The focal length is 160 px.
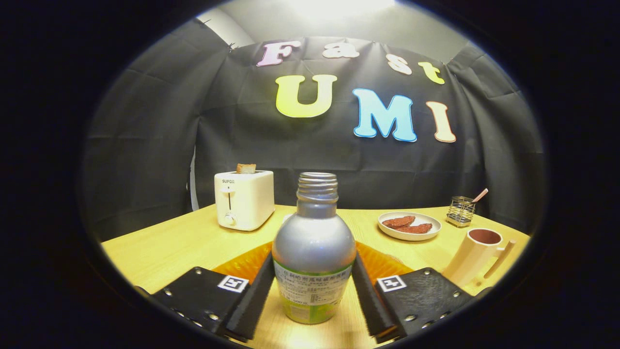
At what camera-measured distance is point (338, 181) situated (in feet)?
2.27

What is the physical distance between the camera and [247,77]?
26.50 inches

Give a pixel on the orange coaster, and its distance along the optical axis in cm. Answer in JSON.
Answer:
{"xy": [242, 264], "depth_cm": 9.5}

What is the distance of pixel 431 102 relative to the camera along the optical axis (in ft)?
2.06

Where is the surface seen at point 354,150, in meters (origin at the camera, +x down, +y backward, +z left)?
(-0.155, -0.675, -0.174)

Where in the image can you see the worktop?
(164, 246)

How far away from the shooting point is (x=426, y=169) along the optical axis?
661mm

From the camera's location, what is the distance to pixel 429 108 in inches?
24.94

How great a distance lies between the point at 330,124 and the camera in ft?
2.20

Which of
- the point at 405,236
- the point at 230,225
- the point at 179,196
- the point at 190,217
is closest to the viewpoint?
the point at 405,236

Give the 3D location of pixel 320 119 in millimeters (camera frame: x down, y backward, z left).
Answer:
(-315, -672, -25)

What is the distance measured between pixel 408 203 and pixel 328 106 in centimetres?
65.7

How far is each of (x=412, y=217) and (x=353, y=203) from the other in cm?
29.4

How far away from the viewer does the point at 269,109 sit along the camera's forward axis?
0.68 meters

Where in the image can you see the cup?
[476,254]

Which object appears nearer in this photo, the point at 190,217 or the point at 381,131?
the point at 190,217

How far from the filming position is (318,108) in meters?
0.67

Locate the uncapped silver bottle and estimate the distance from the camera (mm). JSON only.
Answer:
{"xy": [313, 246], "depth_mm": 93}

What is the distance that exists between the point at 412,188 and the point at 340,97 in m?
0.61

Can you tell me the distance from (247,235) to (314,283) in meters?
0.34

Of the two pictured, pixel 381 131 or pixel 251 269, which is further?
pixel 381 131
